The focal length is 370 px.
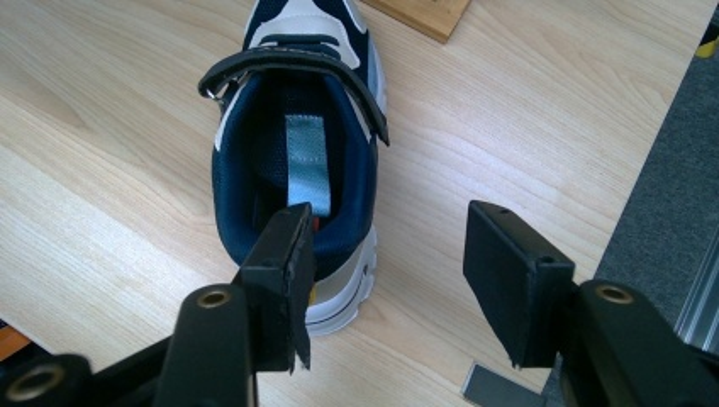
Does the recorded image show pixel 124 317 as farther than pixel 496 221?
Yes

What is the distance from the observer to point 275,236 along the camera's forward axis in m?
0.09

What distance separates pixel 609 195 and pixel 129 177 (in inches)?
12.51

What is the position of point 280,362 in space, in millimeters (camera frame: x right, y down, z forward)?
(-16, 32, 74)

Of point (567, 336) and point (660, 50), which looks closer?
point (567, 336)

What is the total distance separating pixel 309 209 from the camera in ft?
0.35

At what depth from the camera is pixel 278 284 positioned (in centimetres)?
7.2

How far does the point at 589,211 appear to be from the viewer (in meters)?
0.24

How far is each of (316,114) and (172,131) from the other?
0.12 metres

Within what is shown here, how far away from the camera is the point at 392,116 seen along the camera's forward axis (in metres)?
0.25

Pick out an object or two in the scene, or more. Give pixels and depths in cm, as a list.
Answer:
- strap [297,63]: 15.4 cm

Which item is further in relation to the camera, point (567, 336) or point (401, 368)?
point (401, 368)

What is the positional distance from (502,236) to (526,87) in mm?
217

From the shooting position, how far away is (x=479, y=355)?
0.724ft

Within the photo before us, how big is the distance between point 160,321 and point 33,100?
0.581ft

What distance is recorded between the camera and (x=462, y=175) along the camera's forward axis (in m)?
0.25

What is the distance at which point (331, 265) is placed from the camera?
5.84 inches

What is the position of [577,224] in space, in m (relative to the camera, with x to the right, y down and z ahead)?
(0.143, 0.014, 0.240)
